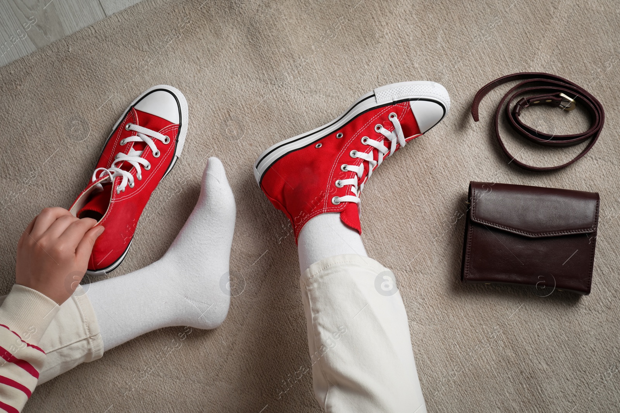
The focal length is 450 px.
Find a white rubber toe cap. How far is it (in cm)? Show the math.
Pixel: (160, 105)
Edges: (140, 100), (178, 111)
Span in pixels = sqrt((178 - 140)^2 + (111 - 100)^2) = 40 px
Actual span: about 5.3 cm
Distance = focal length * actual span / span in pixels = 450 * 5.3 / 40 = 59.6 cm
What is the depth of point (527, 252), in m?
0.56
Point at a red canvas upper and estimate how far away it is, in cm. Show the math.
Pixel: (324, 170)
Edges: (278, 208), (409, 106)
Span in pixels = sqrt((409 - 278)^2 + (208 - 106)^2) = 166 px
Actual span: about 21.0 cm
Distance = focal length * actual span / span in pixels = 450 * 21.0 / 166 = 56.9 cm
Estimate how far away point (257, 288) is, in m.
0.59
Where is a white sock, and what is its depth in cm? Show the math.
Pixel: (176, 273)
Edges: (107, 349), (234, 199)
Span in pixels = sqrt((234 - 107)^2 + (349 - 199)^2) = 197 px
Actual span: about 24.5 cm
Distance = focal length * actual span / span in pixels = 450 * 24.5 / 197 = 56.0 cm
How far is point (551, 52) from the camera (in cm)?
61.7
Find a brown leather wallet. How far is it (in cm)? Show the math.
Pixel: (530, 236)
Edges: (465, 229), (595, 244)
Span in pixels = sqrt((595 - 465)^2 + (244 - 229)^2) = 131 px
Actual span: about 16.3 cm
Distance = focal length * actual span / span in pixels = 450 * 16.3 / 131 = 56.0 cm
